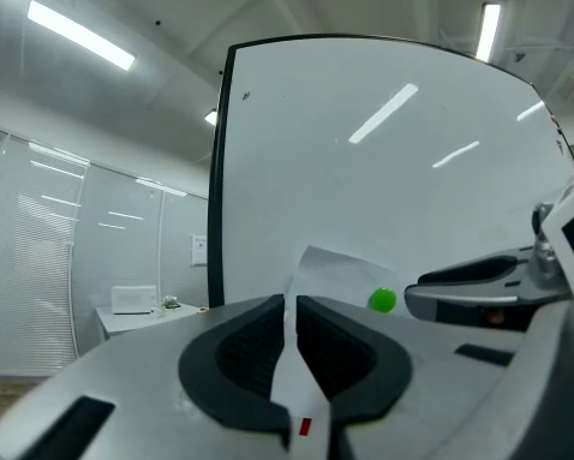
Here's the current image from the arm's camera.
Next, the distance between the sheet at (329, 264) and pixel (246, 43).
~20.6 in
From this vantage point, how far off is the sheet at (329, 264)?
~8.2 in
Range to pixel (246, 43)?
~12.0 in
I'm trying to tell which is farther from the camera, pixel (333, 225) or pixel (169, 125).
pixel (169, 125)
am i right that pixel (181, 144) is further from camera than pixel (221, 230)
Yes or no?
yes
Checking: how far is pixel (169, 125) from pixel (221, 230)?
~134.1 in
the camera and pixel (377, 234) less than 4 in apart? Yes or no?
no
